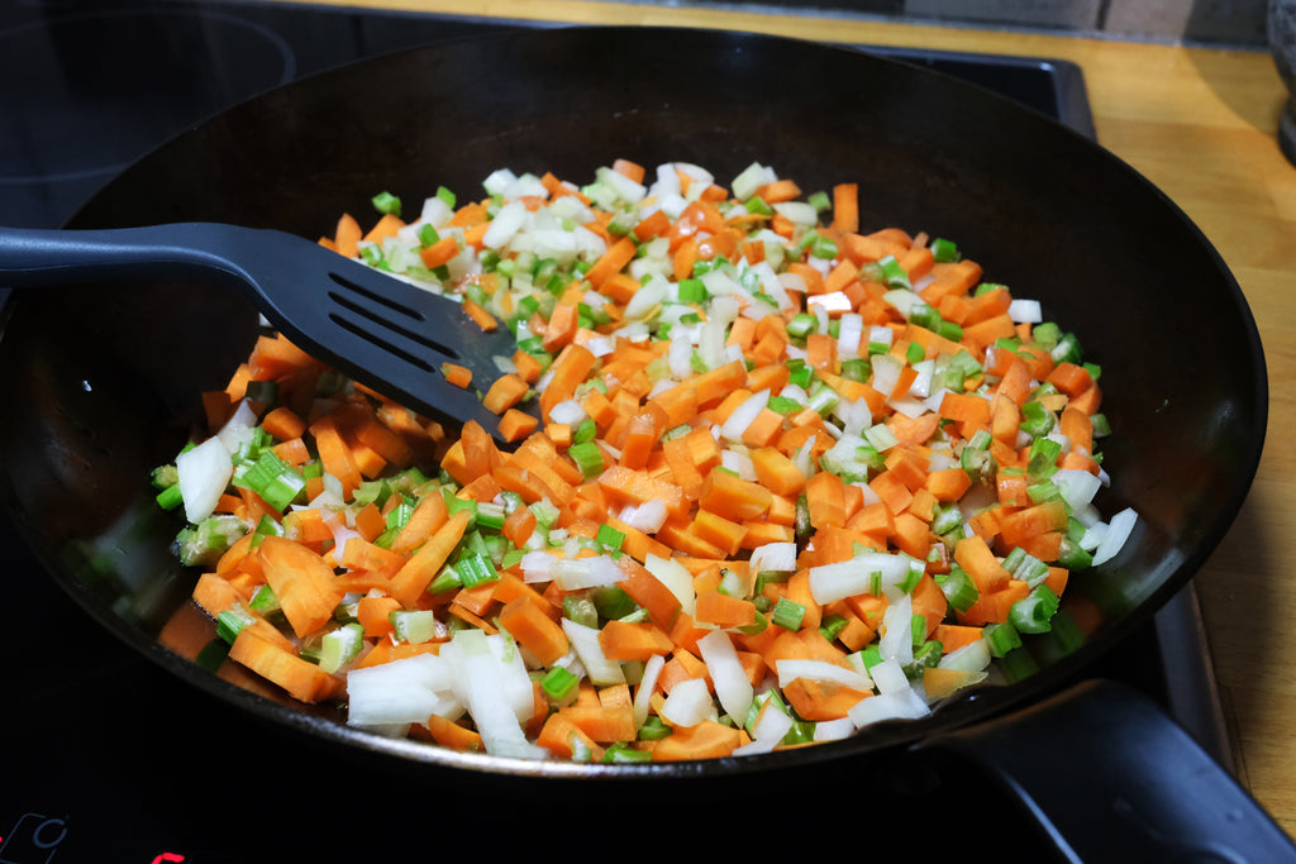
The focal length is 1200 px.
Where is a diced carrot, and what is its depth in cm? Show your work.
Position in the image: (284, 667)
Edge pixels: (233, 641), (336, 695)
Apparent size = sqrt((336 - 233)**2 + (695 - 641)**2) = 116 px
Physical size ~ 2.2 cm
Distance from the camera = focal length * physical size / apparent size = 1200 * 2.2 / 116 = 22.8 cm
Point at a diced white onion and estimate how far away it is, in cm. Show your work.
Position in the image: (494, 691)
Edge pixels: (466, 630), (524, 758)
Apparent size = sqrt((524 - 466)**2 + (758 - 630)**2) = 141 px
Physical size ~ 2.7 cm
Distance from the camera = focal length * physical size / apparent size = 1200 * 2.7 / 141 = 23.0 cm
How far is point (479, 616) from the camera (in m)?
0.254
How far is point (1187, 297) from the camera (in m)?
0.274
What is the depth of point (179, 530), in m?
0.273
